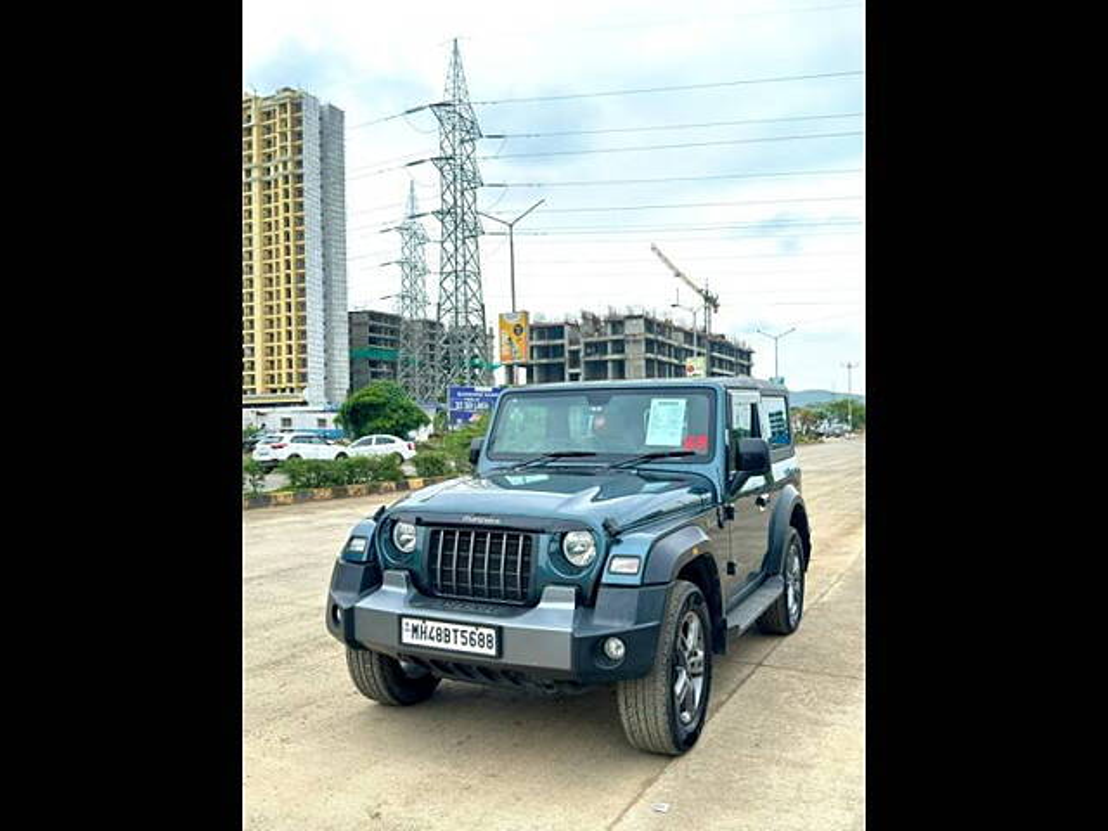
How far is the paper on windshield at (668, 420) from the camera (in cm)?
479.7
